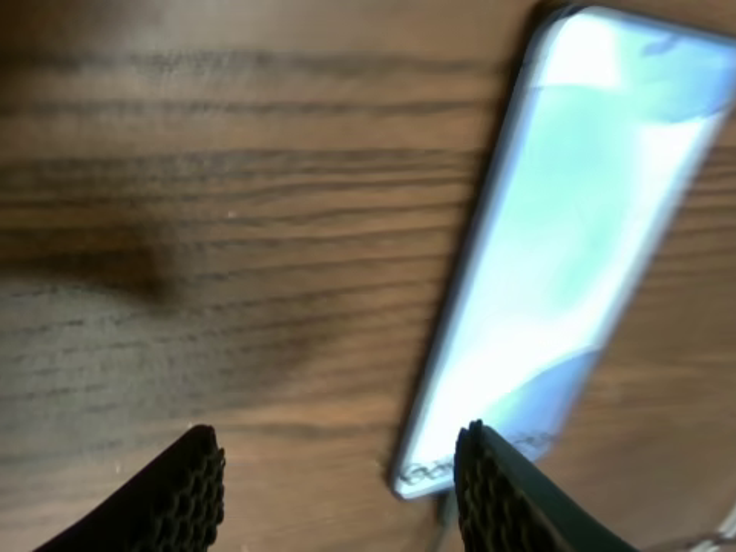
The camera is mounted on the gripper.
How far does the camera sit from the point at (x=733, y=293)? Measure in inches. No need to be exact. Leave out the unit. 10
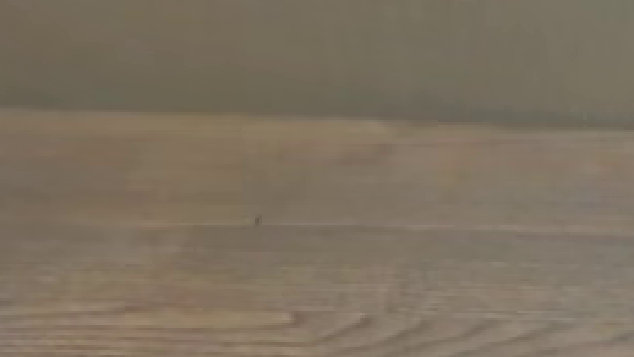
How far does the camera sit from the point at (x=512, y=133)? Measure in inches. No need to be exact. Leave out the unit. 23
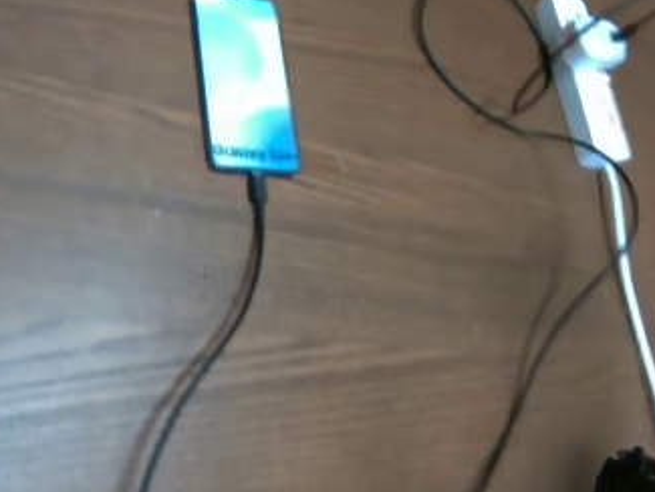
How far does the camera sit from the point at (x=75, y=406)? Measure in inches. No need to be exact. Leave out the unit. 15
